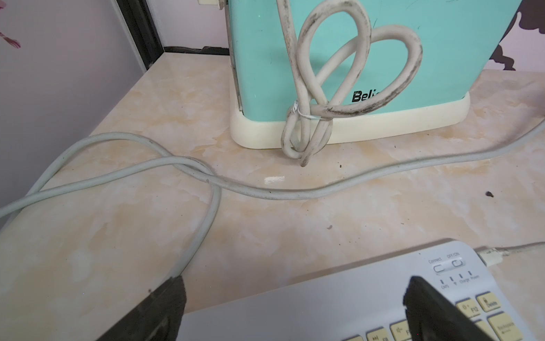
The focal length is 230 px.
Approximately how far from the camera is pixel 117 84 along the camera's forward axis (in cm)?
37.7

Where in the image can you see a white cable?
[492,257]

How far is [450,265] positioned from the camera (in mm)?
166

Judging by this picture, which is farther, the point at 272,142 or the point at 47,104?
the point at 47,104

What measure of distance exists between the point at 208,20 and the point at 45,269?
0.370 metres

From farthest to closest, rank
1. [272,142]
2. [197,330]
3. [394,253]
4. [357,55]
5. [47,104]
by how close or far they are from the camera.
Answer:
[47,104], [272,142], [394,253], [197,330], [357,55]

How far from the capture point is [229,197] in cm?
21.2

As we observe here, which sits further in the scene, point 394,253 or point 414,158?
point 414,158

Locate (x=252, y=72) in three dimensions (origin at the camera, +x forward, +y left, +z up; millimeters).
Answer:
(187, 15, 74)

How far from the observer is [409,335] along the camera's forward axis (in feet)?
0.469

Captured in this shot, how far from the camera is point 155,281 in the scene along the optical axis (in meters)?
0.171

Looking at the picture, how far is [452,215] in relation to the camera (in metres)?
0.193

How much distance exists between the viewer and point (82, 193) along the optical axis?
0.219 m

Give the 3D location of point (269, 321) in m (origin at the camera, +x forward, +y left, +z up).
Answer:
(0.153, 0.001, -0.091)

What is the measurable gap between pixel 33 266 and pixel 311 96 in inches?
8.83

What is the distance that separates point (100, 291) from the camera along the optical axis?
0.554ft

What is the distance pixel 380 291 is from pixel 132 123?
0.965 feet

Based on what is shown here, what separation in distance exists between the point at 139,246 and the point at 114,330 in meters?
0.127
